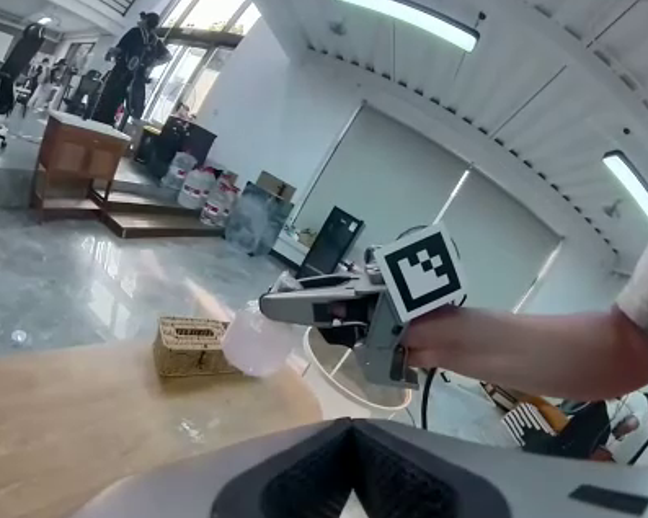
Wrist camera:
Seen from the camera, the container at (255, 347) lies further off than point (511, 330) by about 0.06 metres.
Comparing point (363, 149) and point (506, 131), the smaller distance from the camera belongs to point (506, 131).
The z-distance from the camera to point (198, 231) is 2.85 metres.
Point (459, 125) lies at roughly 2.95 metres from the camera.
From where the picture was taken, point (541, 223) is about 2.90 metres away.
